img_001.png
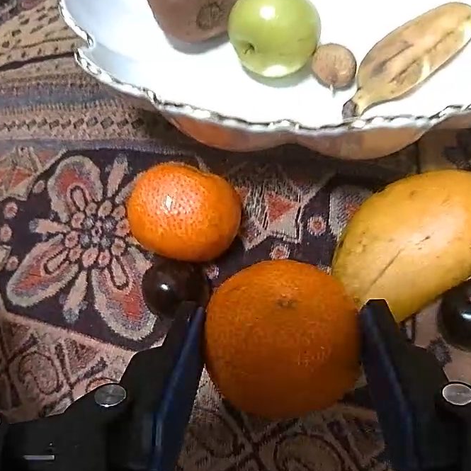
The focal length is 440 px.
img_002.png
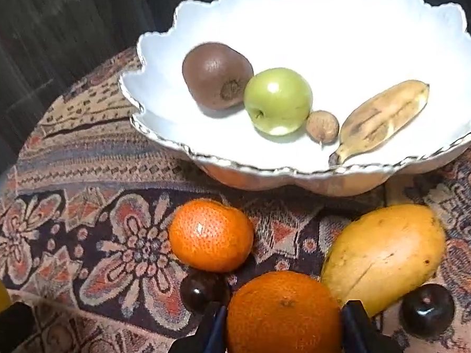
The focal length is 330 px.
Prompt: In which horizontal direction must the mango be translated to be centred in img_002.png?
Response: left

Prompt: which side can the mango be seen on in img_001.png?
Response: right

